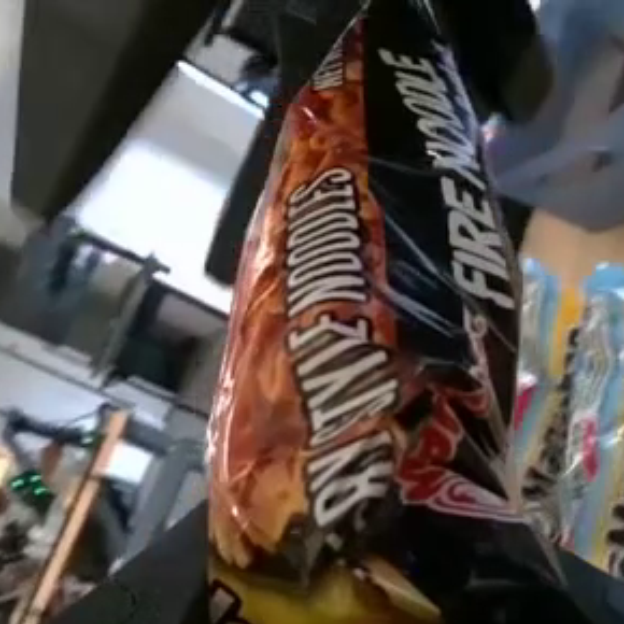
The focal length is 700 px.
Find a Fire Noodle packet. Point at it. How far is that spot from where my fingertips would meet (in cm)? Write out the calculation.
Where the fingertips would meet: pixel (335, 516), depth ≈ 11.0 cm
Fire Noodle packet: pixel (366, 523), depth ≈ 6.7 cm
Ahead = object depth - fingertip depth = 6.7 - 11.0 = -4.3 cm
Right of the fingertips ≈ -0.1 cm
Down from the fingertips ≈ -0.7 cm
Distance = √(ahead² + right² + down²) = √((-4.3)² + (-0.1)² + (-0.7)²) = 4.4 cm
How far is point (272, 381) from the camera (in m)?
0.076
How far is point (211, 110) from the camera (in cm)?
395.0
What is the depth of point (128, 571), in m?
0.076
